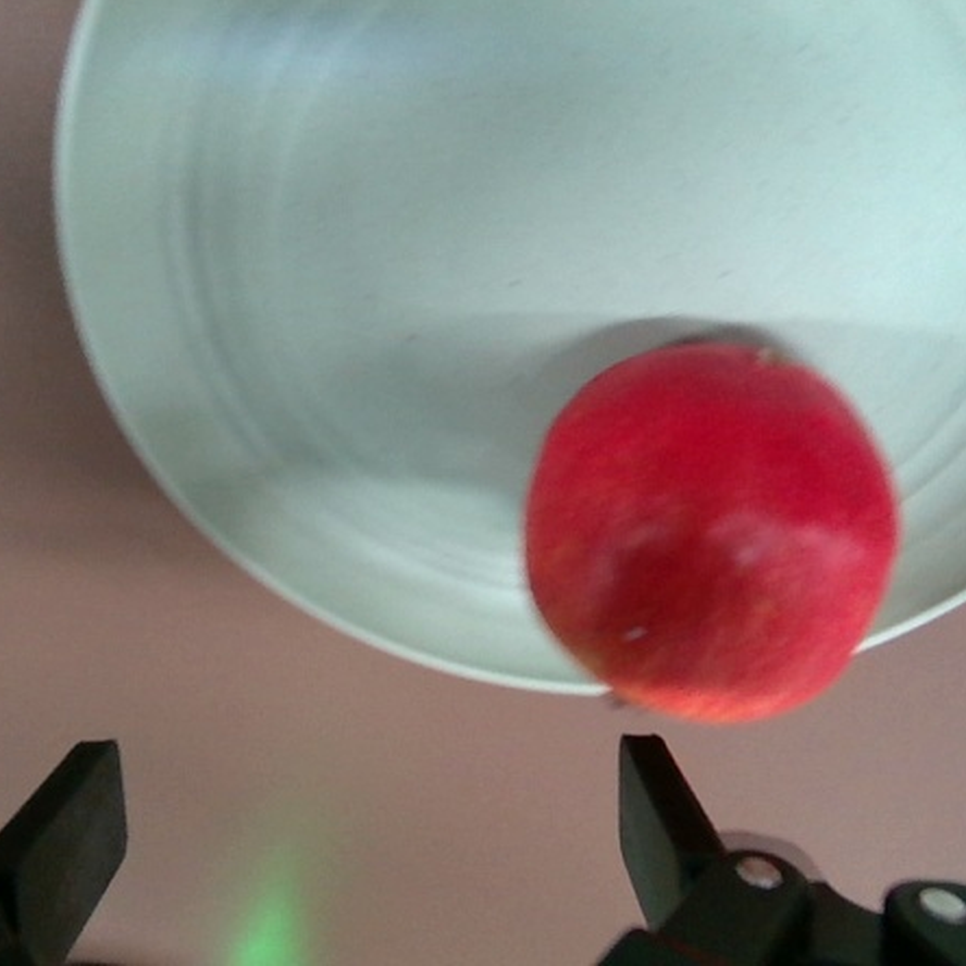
Sideways, where's the red fruit compared to the fingertips? No need to be exact.
Answer:
right 7cm
